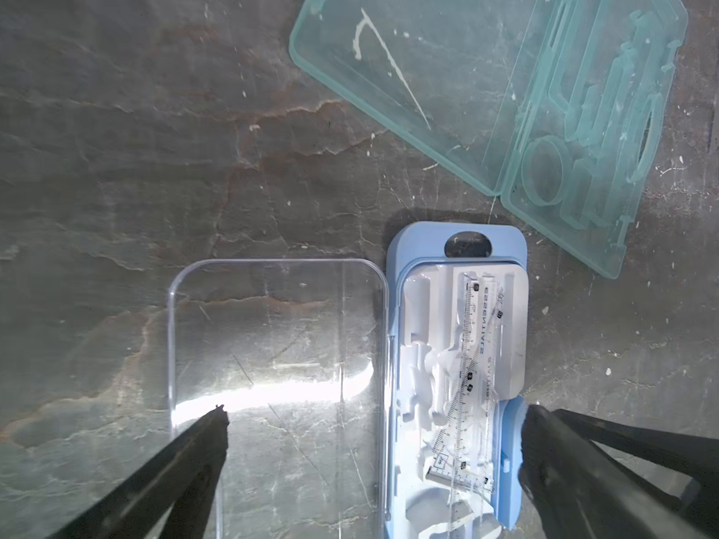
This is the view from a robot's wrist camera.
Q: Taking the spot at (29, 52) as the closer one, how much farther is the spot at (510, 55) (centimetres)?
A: 8.2 centimeters
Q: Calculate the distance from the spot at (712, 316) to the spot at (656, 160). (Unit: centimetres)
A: 22.4 centimeters
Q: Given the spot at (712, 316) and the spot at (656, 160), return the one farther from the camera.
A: The spot at (712, 316)
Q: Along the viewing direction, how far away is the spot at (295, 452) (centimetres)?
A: 16.7 centimeters
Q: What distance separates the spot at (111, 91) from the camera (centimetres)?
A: 12.4 centimeters
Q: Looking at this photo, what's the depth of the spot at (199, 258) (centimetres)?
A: 14.2 centimeters
